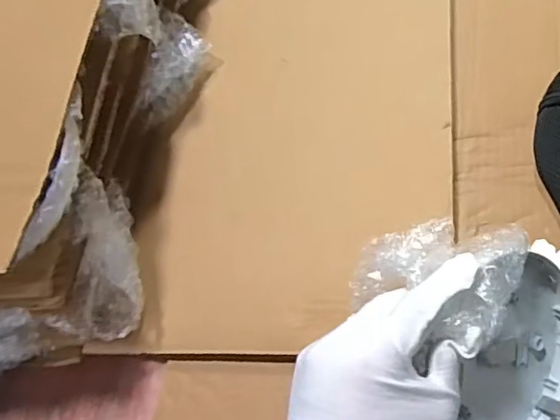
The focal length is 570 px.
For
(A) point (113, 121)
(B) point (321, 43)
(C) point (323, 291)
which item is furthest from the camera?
(B) point (321, 43)

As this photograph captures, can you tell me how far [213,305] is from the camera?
440 mm

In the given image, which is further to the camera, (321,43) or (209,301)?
(321,43)

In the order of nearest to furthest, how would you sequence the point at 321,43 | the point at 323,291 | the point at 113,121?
the point at 113,121 → the point at 323,291 → the point at 321,43

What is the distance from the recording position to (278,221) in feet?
1.52

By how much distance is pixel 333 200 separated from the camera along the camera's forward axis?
0.46 m

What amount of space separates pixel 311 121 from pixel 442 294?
0.771 feet

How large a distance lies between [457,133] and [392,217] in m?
0.09

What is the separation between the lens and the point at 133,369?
0.43m

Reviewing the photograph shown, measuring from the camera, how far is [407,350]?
0.27 metres

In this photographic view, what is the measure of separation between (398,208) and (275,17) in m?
0.21

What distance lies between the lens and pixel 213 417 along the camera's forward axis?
16.27 inches

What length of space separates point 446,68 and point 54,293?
313mm

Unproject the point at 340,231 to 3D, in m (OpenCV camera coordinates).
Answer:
(0.051, 0.017, 0.457)

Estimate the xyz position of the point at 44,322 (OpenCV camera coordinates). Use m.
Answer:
(-0.134, 0.066, 0.387)

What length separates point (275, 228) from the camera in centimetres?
46.2

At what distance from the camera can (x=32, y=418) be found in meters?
0.43

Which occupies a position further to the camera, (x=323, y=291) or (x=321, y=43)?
(x=321, y=43)

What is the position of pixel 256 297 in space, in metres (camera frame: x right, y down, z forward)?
(-0.013, 0.065, 0.447)

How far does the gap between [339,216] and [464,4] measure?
227mm

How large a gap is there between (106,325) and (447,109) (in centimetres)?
28.1

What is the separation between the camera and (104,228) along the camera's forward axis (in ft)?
1.30

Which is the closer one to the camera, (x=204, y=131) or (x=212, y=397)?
(x=212, y=397)
